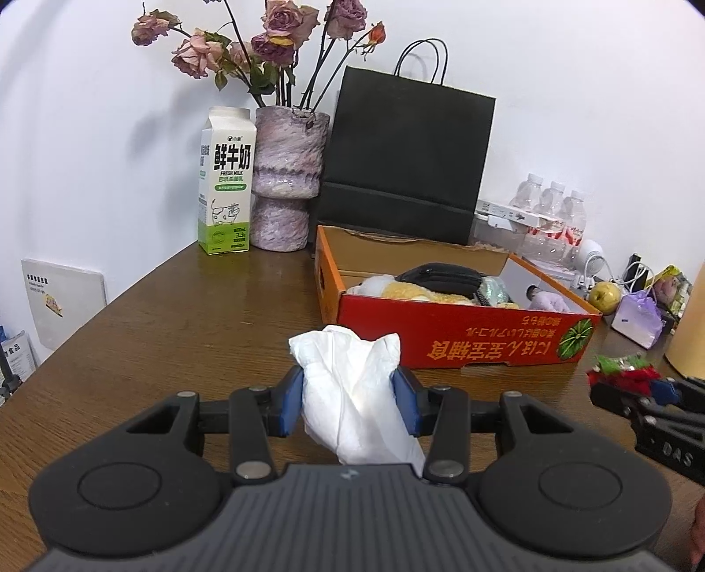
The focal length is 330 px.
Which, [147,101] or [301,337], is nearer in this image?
[301,337]

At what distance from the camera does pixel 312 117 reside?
449mm

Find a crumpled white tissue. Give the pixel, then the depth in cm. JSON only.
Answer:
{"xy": [352, 387], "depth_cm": 13.8}

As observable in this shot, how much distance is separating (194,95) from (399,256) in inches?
20.67

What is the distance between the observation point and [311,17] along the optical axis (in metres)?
0.322

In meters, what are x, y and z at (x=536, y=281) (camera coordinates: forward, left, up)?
(0.447, -0.284, 0.018)

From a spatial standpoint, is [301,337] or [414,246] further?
[414,246]

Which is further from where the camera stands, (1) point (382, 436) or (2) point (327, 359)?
(2) point (327, 359)

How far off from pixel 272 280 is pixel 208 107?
1.349 feet

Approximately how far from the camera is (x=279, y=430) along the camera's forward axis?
0.317 ft

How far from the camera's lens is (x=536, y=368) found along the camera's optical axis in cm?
32.3

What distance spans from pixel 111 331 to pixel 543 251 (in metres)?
0.733

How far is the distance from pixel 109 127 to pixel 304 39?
53.2cm

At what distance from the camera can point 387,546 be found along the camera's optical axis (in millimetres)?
40

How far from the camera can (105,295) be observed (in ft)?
2.314

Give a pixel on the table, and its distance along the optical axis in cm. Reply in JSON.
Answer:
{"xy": [176, 317], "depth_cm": 31.1}

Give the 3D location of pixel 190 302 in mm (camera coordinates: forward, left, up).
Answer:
(341, 182, -11)

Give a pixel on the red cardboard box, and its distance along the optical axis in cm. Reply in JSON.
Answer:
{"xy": [462, 339], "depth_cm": 28.5}

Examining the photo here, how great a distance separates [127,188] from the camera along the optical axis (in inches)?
23.50

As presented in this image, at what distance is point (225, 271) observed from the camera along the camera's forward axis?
436 millimetres
